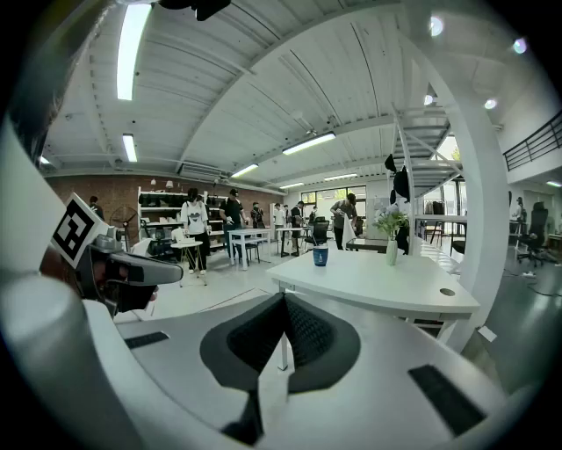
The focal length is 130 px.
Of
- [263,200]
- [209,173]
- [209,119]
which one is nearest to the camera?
[209,119]

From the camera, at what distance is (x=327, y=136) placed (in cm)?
227.1

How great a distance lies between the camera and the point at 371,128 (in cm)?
202.7

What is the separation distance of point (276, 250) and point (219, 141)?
12.289ft

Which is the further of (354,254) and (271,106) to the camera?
(271,106)

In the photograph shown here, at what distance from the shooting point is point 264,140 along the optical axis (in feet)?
10.022

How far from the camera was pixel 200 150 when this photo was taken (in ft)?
10.340

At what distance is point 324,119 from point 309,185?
3.481 meters

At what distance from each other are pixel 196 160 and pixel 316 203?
4.975 metres

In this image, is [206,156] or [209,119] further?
[206,156]

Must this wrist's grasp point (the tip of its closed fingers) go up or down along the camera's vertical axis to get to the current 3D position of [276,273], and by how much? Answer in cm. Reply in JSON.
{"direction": "down", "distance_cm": 15.9}

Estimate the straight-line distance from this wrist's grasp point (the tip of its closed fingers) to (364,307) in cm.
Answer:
43.8

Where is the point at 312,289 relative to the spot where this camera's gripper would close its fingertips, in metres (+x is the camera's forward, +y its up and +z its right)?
(0.377, -0.186, 0.124)

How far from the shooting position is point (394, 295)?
0.332 m

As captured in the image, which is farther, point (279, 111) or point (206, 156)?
point (206, 156)

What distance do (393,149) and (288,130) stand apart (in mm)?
2275

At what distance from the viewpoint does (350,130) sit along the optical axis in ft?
7.299

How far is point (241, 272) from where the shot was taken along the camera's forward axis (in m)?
2.654

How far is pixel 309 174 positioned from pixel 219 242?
4.491 m

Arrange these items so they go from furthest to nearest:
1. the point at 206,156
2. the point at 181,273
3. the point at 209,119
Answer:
the point at 206,156
the point at 209,119
the point at 181,273

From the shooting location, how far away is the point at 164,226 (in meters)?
3.435

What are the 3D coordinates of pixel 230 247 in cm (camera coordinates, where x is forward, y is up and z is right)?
(308.3, -47.2, -124.3)

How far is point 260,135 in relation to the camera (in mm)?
2856

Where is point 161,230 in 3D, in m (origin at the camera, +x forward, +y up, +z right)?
(3.203, -0.084, -3.634)

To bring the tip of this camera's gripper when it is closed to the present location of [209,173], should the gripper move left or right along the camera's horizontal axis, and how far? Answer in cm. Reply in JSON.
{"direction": "left", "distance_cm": 258.6}

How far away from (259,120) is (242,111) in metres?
0.431

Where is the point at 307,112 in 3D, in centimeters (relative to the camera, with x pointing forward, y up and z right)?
(205.4, 221.4, 49.2)
